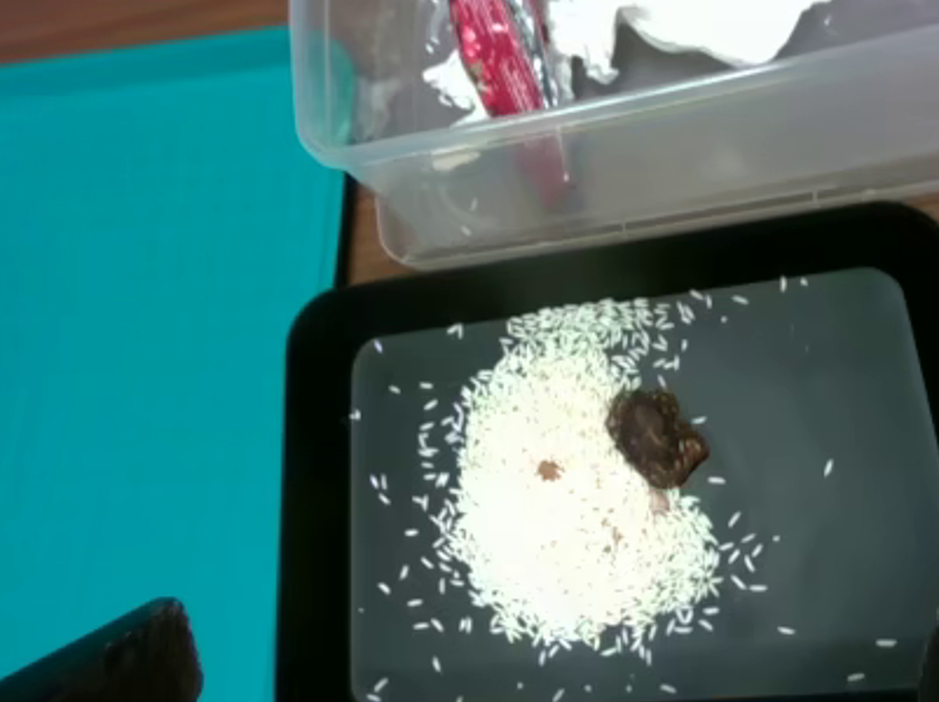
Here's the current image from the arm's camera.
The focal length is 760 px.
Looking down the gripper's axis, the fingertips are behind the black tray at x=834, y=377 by 21.1 centimetres.
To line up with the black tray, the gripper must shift right.
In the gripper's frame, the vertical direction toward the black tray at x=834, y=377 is down.
